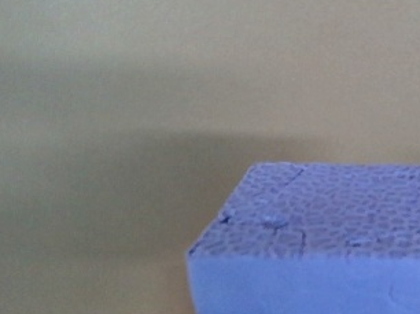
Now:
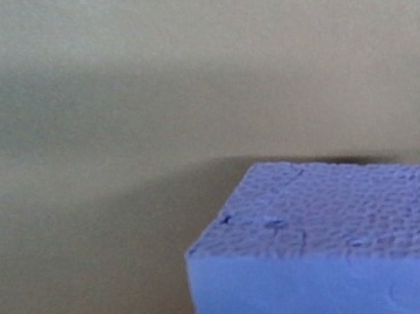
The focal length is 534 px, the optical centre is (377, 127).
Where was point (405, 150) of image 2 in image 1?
out of view
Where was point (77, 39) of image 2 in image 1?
[371, 62]
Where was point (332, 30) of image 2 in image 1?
out of view
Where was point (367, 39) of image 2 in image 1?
out of view
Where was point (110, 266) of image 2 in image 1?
hidden
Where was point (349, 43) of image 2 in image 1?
out of view
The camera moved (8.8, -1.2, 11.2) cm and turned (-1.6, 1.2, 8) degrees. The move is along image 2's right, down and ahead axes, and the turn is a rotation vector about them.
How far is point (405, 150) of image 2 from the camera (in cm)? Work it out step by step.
In image 1: out of view, so can't triangulate
Estimated depth ≈ 20.1 cm
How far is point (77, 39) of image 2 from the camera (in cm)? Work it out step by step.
In image 1: (371, 62)
Lens distortion: small
With the camera's turn undone = (371, 62) rotated by (1.6, -1.2, -8) degrees = (350, 49)
Shift in x = 350 − 77 = 273 px
Pixels from centre = 350 − 377 = -27 px
Depth = (focal length × move right − pixels from centre × move ahead) / shift = (534 × 8.8 − (-27) × 11.2) / 273 = (4699.2 − (-302.4)) / 273 = 5001.6 / 273 = 18.3 cm
